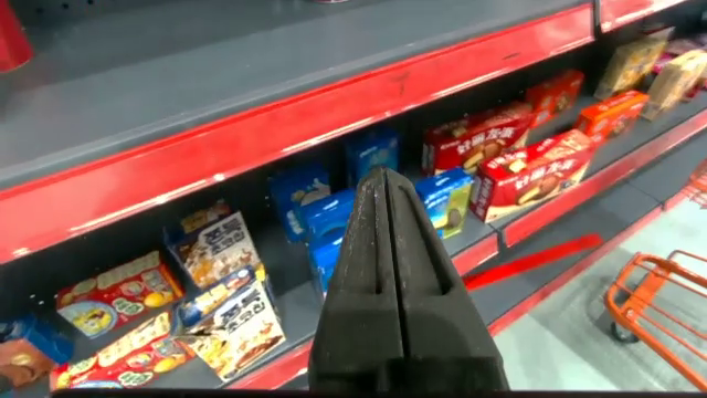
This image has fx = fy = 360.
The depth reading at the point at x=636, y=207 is 1.125 m.
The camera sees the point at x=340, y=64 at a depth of 0.269 m.
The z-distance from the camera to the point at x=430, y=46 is 0.290 m.
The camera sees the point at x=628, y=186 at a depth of 1.179 m.
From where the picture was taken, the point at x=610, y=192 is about 1.160 m away.
